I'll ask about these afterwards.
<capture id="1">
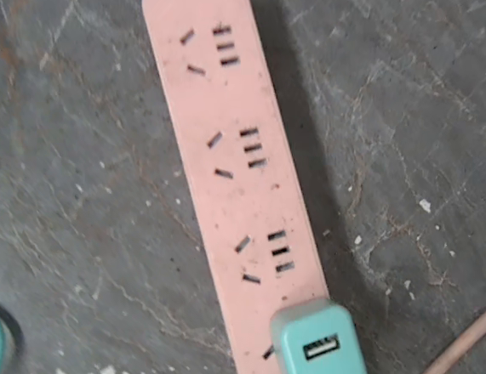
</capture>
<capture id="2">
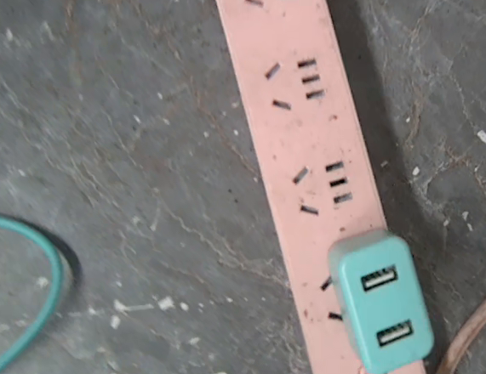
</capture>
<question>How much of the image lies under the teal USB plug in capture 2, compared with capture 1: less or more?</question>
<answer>More</answer>
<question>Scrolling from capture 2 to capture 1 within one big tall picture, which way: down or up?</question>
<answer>Up</answer>
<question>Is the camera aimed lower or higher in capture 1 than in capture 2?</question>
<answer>Higher</answer>
